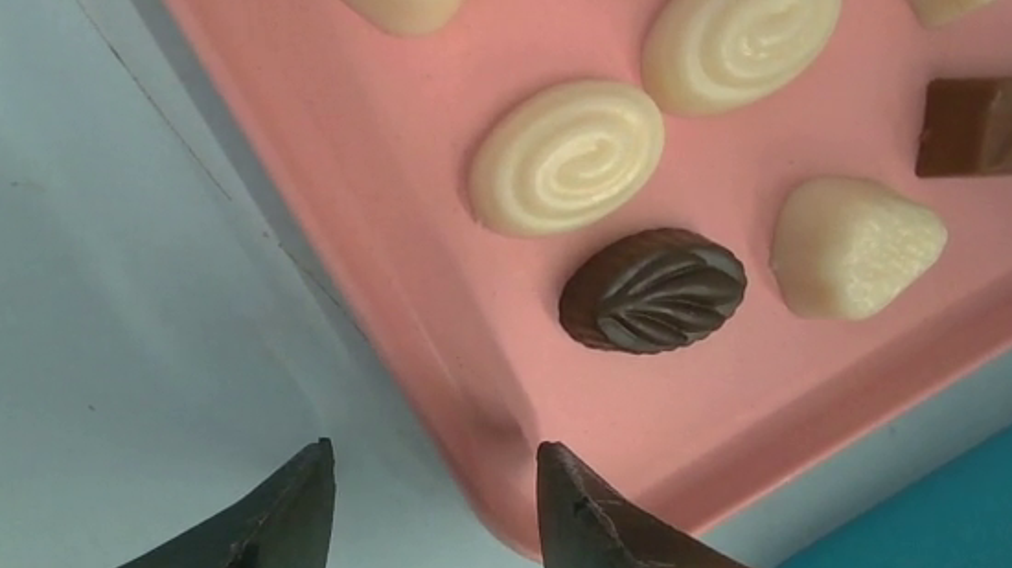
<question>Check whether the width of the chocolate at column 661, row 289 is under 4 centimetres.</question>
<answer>Yes</answer>
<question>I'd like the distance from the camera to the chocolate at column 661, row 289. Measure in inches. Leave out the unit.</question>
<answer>5.5</answer>
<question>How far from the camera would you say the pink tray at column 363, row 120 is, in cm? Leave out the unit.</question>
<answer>13.3</answer>
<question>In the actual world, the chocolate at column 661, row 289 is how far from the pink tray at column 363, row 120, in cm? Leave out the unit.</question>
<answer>6.5</answer>
